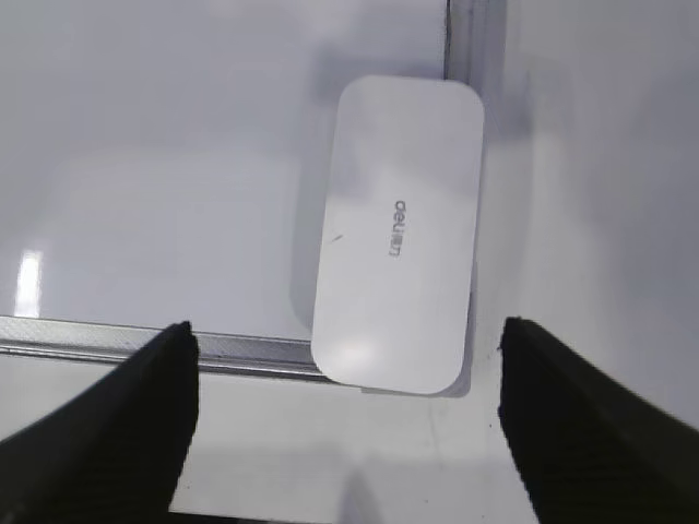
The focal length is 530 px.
fingertips to the eraser located at 398,235 under 6 cm? (Y/N)
N.
